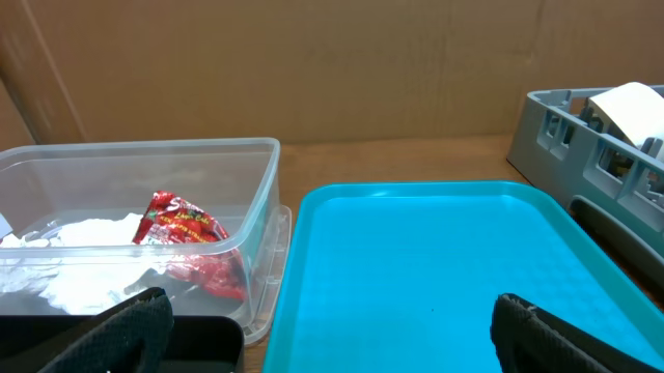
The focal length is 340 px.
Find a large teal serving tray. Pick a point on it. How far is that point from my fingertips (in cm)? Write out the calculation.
Where the fingertips would meet: at (329, 306), depth ~ 9.5 cm
Large teal serving tray: at (436, 249), depth ~ 35.3 cm
Ahead = object depth - fingertip depth = 35.3 - 9.5 = 25.8 cm
Right of the fingertips ~ 10.9 cm
Down from the fingertips ~ 3.1 cm
Straight-line distance = sqrt(ahead**2 + right**2 + down**2) = sqrt(25.8**2 + 10.9**2 + 3.1**2) = 28.2 cm
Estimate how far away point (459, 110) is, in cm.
59.2
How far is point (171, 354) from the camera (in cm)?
25.1
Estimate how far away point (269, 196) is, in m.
0.29
